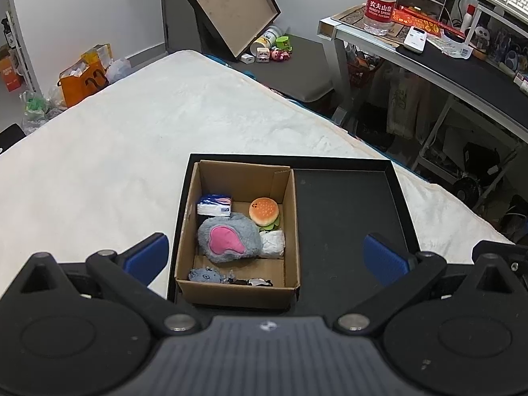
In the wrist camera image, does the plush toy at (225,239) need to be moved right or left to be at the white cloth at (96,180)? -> left
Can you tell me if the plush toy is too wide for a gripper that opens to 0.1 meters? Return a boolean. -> false
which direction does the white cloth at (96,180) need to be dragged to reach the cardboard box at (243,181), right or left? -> right
